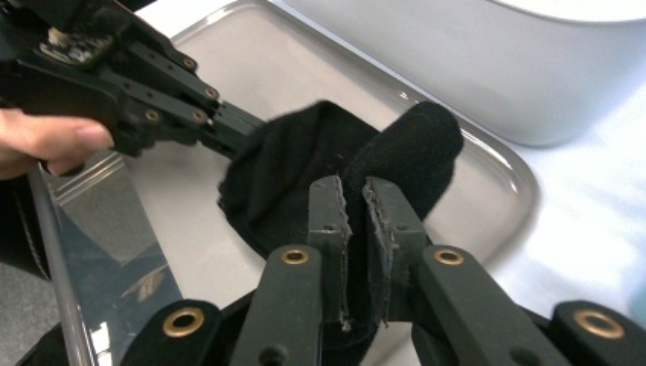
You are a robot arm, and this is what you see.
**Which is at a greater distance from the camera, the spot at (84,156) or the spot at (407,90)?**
spot at (407,90)

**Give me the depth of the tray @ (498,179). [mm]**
167

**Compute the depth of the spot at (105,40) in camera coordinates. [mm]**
158

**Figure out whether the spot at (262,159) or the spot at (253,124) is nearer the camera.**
spot at (262,159)

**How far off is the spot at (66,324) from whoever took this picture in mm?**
172

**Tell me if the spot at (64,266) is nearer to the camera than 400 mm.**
yes

